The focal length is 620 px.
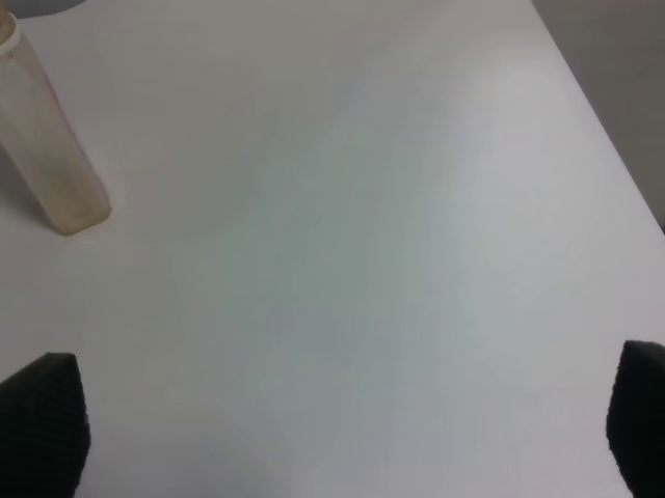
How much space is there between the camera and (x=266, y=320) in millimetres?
445

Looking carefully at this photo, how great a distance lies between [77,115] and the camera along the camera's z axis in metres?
0.587

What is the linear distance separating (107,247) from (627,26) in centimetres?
116.2

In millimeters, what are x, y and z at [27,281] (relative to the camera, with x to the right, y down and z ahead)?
(-225, 21, 470)

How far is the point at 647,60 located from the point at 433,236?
1.074 meters

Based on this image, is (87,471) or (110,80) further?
(110,80)

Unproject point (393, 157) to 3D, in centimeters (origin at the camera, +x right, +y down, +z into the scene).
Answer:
(5.5, -8.4, 54.4)

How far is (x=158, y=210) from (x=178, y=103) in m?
0.136

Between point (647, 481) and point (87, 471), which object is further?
point (87, 471)

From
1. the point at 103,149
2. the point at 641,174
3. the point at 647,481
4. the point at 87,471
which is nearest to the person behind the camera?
the point at 647,481

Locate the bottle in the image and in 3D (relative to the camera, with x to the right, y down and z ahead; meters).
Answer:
(48,145), at (-0.199, -0.076, 0.446)

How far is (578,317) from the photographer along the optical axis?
44.1 centimetres

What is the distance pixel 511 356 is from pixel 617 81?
1091 millimetres

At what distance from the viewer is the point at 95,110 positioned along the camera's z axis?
23.25 inches

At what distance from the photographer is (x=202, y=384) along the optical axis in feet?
1.363

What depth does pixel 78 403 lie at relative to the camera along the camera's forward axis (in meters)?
0.113

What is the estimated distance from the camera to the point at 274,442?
390mm

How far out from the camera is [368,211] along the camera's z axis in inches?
19.93
